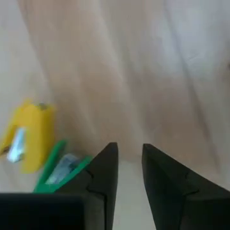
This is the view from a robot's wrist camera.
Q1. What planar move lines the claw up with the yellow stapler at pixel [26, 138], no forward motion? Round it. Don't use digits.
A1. Left: two inches; up: zero inches

